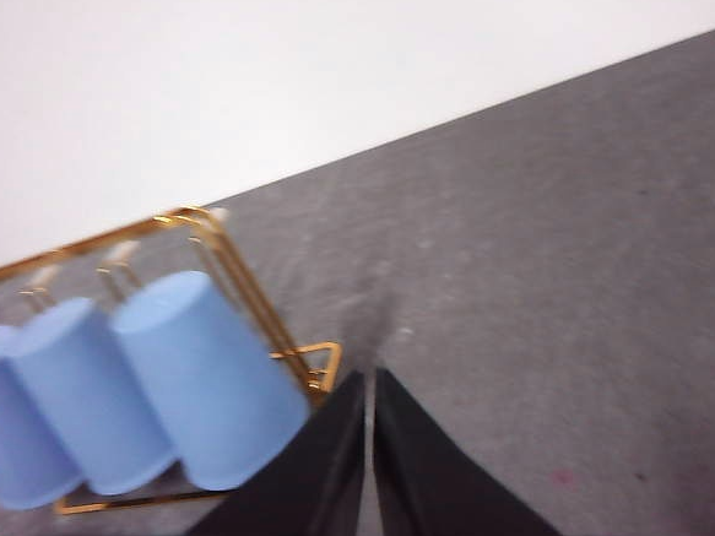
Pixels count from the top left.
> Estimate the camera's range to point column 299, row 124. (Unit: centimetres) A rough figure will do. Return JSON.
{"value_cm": 76}
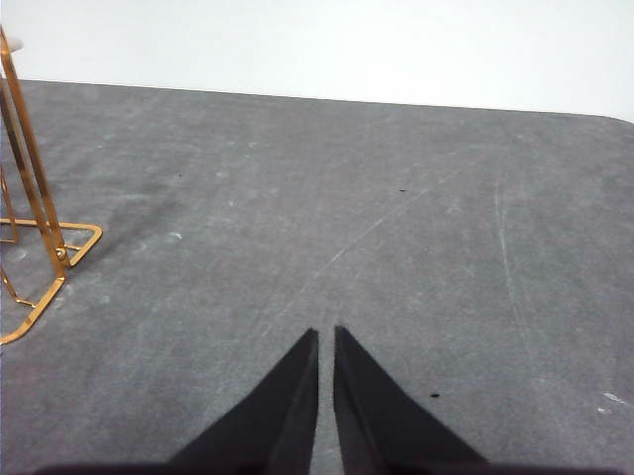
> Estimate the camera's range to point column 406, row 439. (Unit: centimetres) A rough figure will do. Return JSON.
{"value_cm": 7}
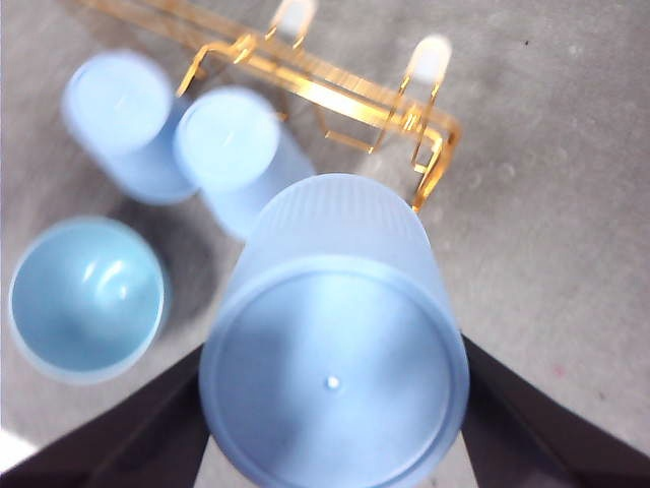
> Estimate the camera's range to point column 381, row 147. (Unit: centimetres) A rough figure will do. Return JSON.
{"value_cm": 39}
